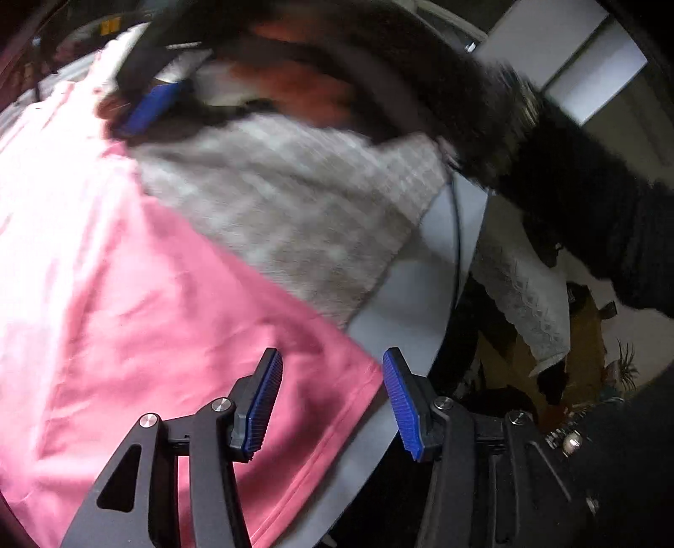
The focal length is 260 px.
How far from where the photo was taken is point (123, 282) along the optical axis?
117 millimetres

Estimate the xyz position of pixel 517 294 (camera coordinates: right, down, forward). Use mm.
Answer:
(541, 32, 632)

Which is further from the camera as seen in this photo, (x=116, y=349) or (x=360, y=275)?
(x=360, y=275)

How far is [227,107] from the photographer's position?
0.21 m

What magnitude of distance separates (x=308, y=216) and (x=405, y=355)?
0.12 metres

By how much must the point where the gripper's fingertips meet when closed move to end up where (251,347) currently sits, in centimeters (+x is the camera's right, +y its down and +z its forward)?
(-4.6, 0.1, 0.5)

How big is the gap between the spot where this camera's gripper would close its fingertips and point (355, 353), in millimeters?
32

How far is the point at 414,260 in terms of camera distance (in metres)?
0.21

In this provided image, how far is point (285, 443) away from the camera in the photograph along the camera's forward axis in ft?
0.40

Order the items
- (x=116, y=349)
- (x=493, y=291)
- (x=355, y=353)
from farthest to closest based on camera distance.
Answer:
1. (x=493, y=291)
2. (x=355, y=353)
3. (x=116, y=349)

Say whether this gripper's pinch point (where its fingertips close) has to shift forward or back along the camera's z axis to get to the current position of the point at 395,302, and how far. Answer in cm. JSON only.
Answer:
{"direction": "forward", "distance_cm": 5.9}

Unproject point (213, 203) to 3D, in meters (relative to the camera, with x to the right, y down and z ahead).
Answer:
(-0.086, -0.057, 0.164)

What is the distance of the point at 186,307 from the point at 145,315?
0.087ft

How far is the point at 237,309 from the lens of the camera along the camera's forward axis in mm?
141

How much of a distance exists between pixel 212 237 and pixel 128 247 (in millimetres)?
59

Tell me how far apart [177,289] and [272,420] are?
9.2 cm

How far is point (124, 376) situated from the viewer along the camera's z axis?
0.327ft

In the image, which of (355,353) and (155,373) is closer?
(155,373)

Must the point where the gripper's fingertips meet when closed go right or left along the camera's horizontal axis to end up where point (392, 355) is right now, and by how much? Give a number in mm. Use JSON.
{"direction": "right", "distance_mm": 25}

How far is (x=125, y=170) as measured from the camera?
139mm

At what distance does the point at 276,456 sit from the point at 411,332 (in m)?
0.13

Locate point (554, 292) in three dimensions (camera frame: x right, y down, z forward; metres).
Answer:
(0.717, 0.031, 0.619)

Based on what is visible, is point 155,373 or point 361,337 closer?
point 155,373

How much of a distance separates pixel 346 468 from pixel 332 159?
0.25m

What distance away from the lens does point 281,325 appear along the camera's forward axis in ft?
0.48

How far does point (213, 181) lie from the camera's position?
0.17 meters

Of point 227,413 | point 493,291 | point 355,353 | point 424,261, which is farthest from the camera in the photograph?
point 493,291
